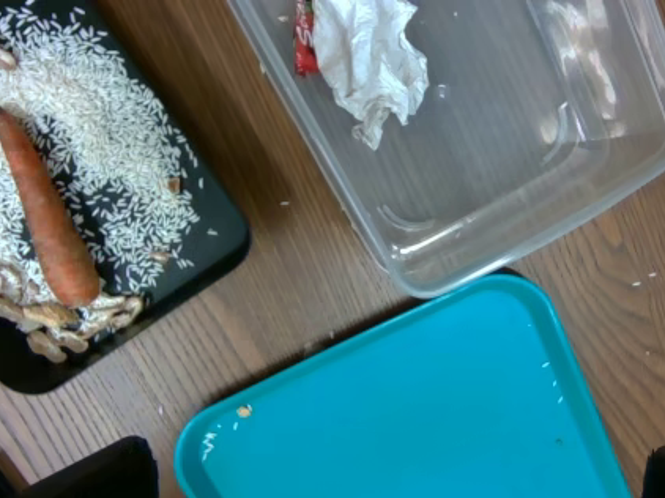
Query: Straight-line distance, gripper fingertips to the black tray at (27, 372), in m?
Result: 0.347
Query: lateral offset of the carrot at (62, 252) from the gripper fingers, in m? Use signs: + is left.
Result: +0.209
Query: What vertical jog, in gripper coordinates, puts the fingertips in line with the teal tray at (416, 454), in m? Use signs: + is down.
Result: +0.223
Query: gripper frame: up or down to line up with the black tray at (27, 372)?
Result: down
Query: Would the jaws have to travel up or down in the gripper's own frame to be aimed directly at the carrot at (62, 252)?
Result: down
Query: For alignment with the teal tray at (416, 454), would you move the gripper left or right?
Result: right
